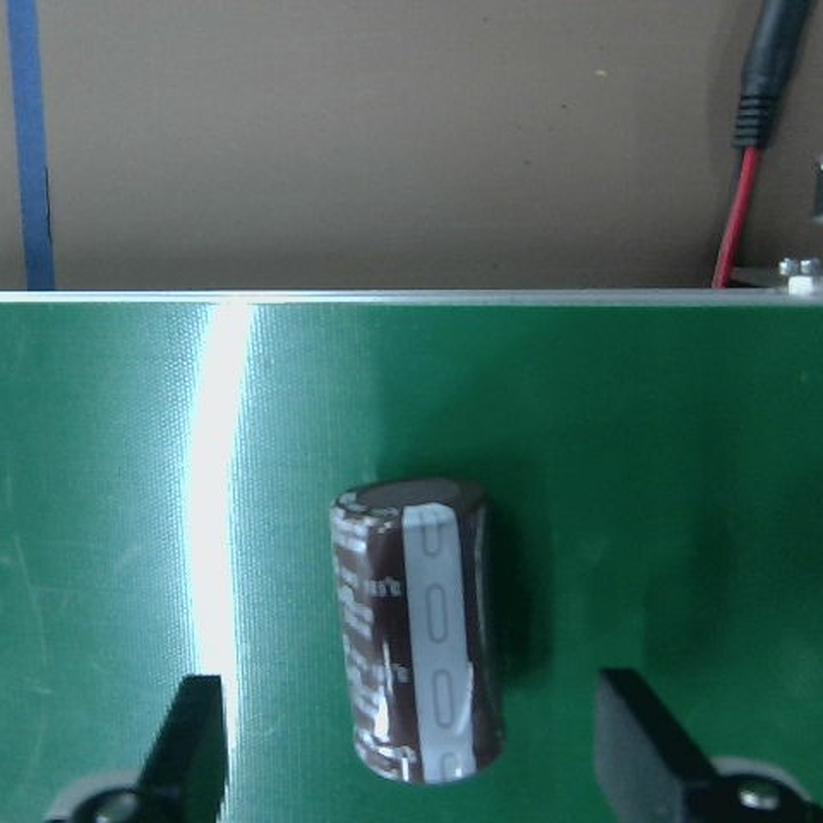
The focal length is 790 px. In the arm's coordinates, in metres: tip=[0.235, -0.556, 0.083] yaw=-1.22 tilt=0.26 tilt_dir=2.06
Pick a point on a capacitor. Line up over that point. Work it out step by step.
Capacitor: pixel (405, 535)
Going straight down, the gripper lands at: (406, 704)
Gap right in the image ≈ 0.002 m
Gap up in the image ≈ 0.037 m
Image right, in the arm's axes = (cos(yaw), sin(yaw)) = (cos(-1.22), sin(-1.22)) = (0.344, -0.939)
Image up, in the arm's axes = (-sin(yaw), cos(yaw)) = (0.939, 0.344)
Move = gap right · image right + gap up · image up = 0.002 · (0.344, -0.939) + 0.037 · (0.939, 0.344) = (0.035, 0.011) m
New position = tip + move = (0.235, -0.556) + (0.035, 0.011) = (0.270, -0.545) m
Length of the move = √(0.035² + 0.011²) = 0.037 m
Already lined up (within 0.02 m)? 0.037 ≥ 0.02, so no
